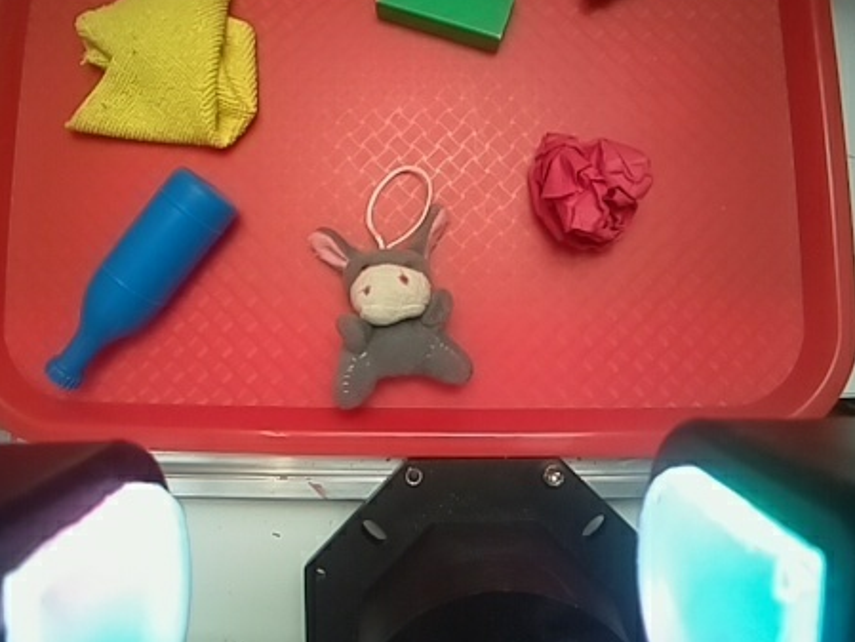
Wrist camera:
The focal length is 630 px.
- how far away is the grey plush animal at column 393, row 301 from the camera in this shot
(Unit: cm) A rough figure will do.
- The grey plush animal at column 393, row 301 has a depth from the camera of 28cm.
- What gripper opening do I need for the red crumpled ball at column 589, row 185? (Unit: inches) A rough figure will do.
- The real-world width of the red crumpled ball at column 589, row 185 is close to 2in.
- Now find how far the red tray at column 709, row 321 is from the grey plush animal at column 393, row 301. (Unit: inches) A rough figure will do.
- The Euclidean distance from the grey plush animal at column 393, row 301 to the red tray at column 709, row 321 measures 6in.
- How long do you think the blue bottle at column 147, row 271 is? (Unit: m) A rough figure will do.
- Based on the photo, the length of the blue bottle at column 147, row 271 is estimated at 0.12m.
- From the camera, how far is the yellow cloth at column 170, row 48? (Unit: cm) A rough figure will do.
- The z-distance from the camera to the yellow cloth at column 170, row 48 is 31cm.
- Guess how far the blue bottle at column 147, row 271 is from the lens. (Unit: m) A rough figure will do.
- From the lens, the blue bottle at column 147, row 271 is about 0.29m away.
